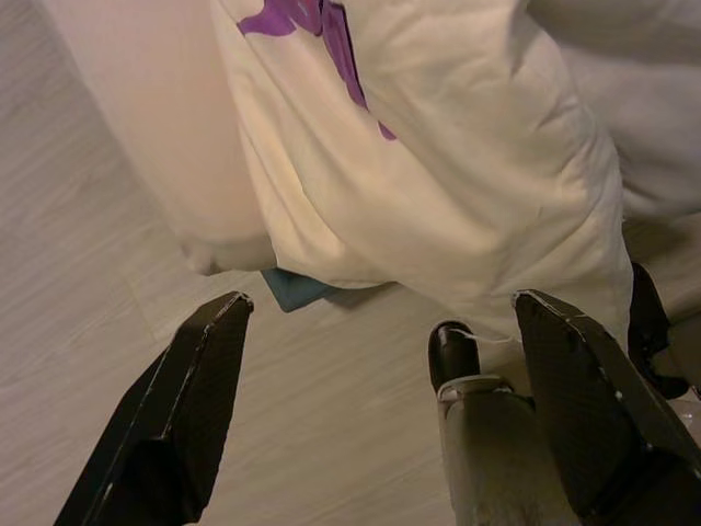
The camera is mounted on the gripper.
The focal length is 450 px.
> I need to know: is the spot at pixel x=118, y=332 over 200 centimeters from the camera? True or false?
false
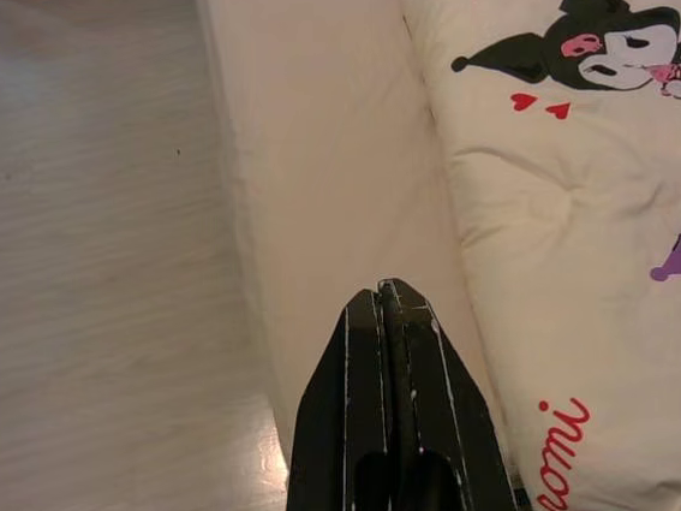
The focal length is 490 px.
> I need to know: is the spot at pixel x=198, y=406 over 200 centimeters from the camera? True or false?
false
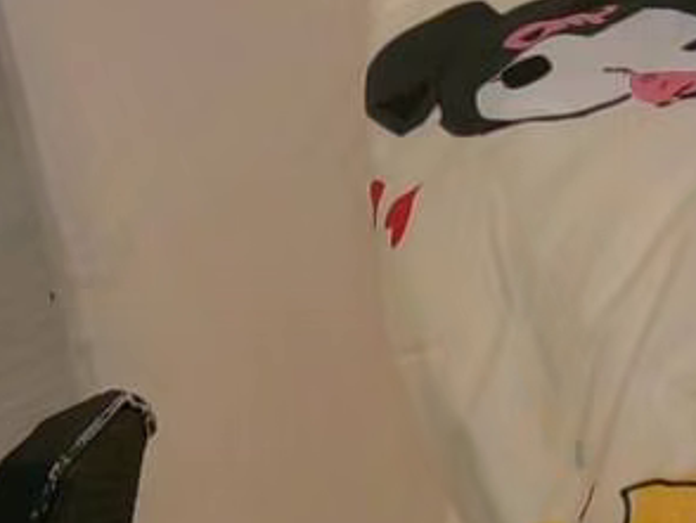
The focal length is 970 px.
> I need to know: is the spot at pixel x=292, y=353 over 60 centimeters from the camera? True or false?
false
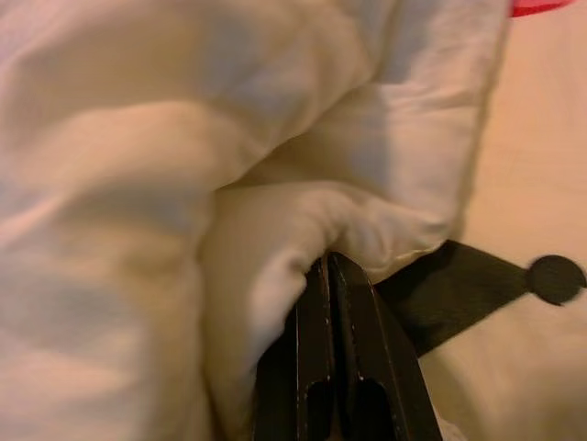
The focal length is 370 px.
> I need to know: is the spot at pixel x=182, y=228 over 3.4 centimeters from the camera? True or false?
true
